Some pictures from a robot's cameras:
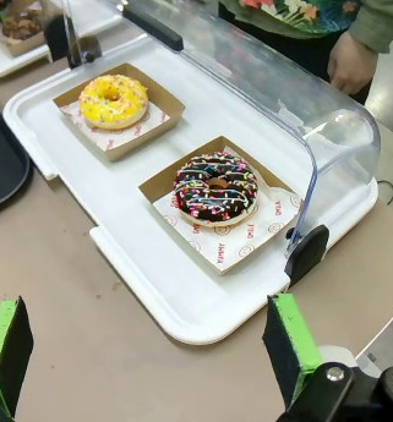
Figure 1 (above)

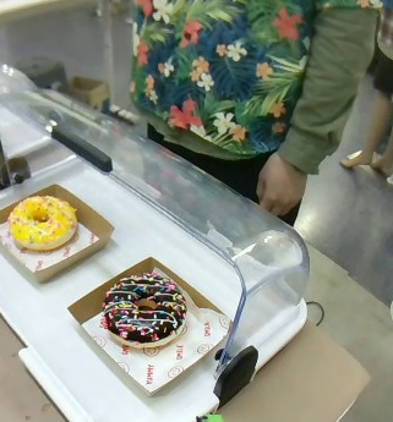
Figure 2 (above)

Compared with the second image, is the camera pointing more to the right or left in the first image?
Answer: left
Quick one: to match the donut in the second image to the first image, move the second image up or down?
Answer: up
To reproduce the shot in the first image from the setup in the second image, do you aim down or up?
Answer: down
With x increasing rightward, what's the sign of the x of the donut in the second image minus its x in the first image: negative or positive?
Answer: negative
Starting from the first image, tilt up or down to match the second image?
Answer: up
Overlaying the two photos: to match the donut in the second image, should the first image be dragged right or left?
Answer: left
